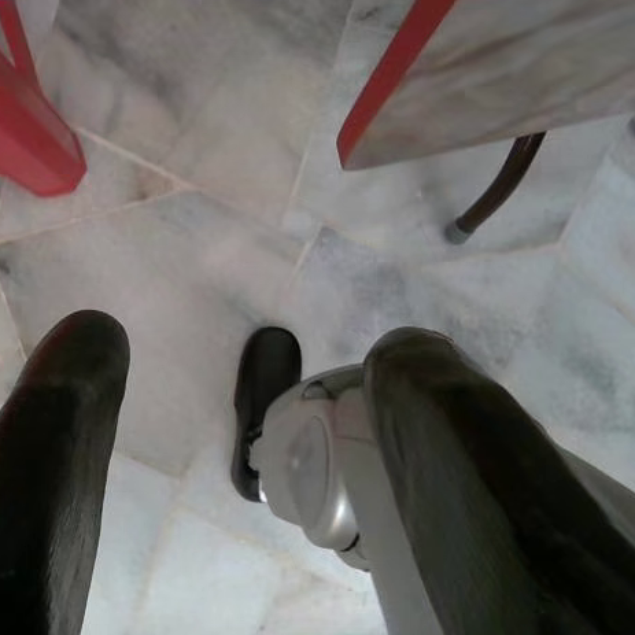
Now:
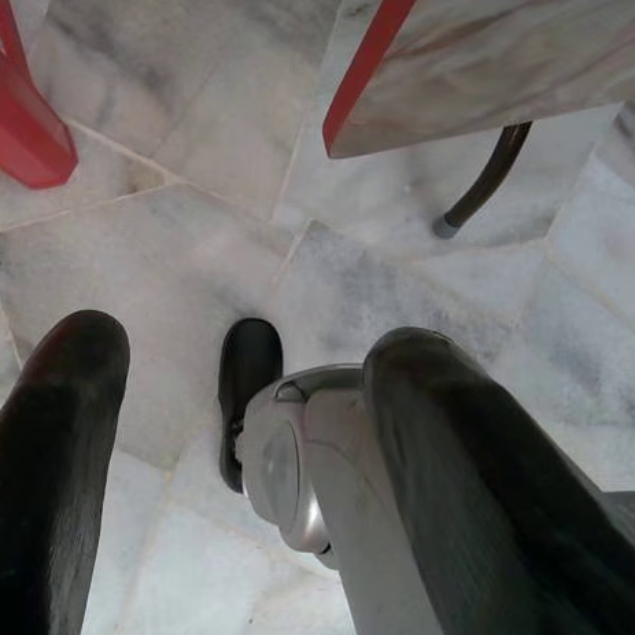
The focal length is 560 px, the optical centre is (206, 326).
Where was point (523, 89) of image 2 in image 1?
[542, 102]
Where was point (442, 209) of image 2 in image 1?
[453, 214]
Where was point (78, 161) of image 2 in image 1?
[87, 168]
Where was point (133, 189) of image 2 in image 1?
[143, 197]
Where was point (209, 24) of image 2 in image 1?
[217, 29]
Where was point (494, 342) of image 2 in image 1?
[506, 347]
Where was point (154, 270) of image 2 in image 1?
[163, 278]
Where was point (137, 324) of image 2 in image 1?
[147, 331]
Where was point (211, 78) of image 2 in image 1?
[220, 84]
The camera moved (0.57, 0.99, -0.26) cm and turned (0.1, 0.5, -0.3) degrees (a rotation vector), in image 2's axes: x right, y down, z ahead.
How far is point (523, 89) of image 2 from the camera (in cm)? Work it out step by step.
Same point in image 1: (542, 102)
Lens distortion: small
Corrected for the turn = (542, 102) rotated by (-0.1, -0.5, 0.3) degrees = (536, 106)
Disparity in y = 106 - 89 = 17 px
Pixels from centre = 106 - 326 = -220 px
Depth = (focal length · move down - pixels from centre · move ahead) / disparity = (560 · 0.99 - (-220) · (-0.26)) / 17 = (554.4 - 57.2) / 17 = 497.2 / 17 = 29.2 cm
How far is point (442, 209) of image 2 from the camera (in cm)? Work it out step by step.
Same point in image 1: (453, 214)
Lens distortion: small
Corrected for the turn = (453, 214) rotated by (-0.1, -0.5, 0.3) degrees = (448, 217)
Disparity in y = 217 - 209 = 8 px, too small to triangulate
Depth by eye ≈ 64.9 cm
